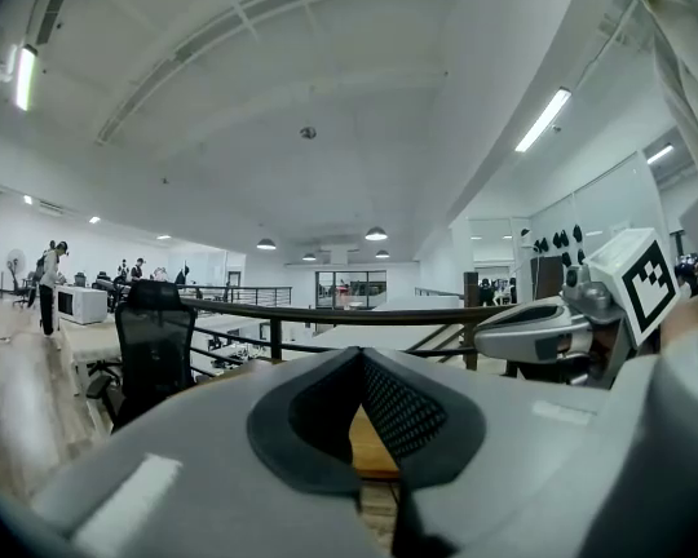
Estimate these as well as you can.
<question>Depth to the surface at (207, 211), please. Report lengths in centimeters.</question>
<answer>387.4 cm.</answer>
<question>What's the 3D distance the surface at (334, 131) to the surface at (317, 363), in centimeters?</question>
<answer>331.1 cm.</answer>
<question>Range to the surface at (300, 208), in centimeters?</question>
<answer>489.2 cm.</answer>
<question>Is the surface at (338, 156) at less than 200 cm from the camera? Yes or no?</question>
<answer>No.</answer>
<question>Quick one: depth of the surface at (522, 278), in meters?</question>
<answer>2.903 m.</answer>
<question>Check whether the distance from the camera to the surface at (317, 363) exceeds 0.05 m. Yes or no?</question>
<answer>Yes.</answer>
